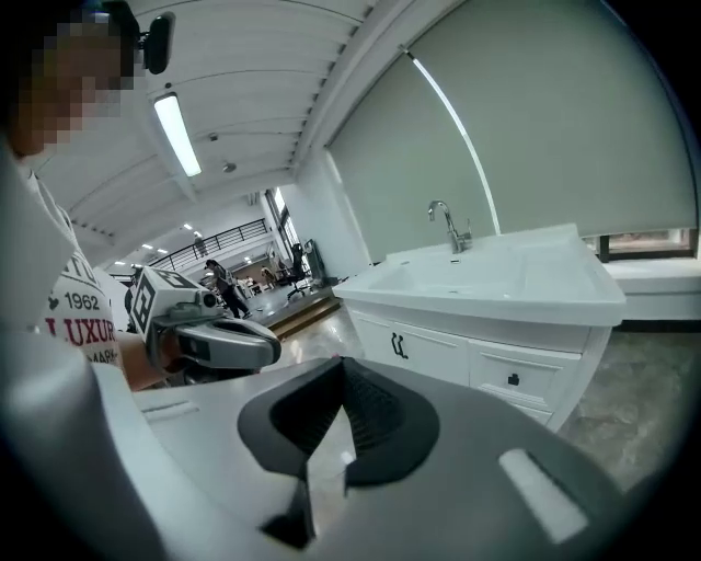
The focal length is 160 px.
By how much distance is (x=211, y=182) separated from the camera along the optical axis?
2.120 metres

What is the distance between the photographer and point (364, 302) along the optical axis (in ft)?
2.542

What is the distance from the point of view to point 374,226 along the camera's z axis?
225.5 cm

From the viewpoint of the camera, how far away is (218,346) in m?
0.117

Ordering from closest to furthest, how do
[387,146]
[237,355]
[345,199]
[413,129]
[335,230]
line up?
[237,355]
[413,129]
[387,146]
[345,199]
[335,230]

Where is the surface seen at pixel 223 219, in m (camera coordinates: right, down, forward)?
(-3.539, -1.703, 3.939)

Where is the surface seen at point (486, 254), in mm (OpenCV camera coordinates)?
(586, -103, 575)

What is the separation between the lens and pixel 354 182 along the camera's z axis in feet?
7.091

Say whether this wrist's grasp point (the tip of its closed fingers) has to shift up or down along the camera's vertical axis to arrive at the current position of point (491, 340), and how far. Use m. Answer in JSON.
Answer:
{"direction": "down", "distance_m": 0.108}

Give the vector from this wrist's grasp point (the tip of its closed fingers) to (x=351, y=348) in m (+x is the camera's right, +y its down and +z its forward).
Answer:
(0.041, 0.698, 1.593)

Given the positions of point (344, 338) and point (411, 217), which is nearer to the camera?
point (411, 217)

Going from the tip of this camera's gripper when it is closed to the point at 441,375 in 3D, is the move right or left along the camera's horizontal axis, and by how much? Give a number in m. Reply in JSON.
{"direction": "right", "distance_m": 0.374}

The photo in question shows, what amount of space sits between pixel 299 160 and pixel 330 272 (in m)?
2.306

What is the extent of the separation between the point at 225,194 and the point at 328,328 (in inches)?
116.11

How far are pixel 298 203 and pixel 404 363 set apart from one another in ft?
12.097

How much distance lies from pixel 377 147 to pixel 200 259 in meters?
5.337

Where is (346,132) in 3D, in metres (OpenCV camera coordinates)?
(-0.016, -2.006, 1.818)

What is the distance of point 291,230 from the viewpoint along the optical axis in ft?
14.142

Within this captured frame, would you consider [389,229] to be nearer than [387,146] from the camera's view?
No

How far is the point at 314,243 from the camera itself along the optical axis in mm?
3607

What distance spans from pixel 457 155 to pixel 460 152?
0.035 metres

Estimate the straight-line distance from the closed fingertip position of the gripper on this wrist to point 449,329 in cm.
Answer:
47.3

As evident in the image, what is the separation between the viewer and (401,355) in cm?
69.8

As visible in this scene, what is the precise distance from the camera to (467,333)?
1.308 ft

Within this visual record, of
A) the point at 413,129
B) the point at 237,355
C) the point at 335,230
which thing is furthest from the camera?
the point at 335,230

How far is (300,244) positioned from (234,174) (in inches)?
78.52

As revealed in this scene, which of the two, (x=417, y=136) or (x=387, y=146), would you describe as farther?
(x=387, y=146)
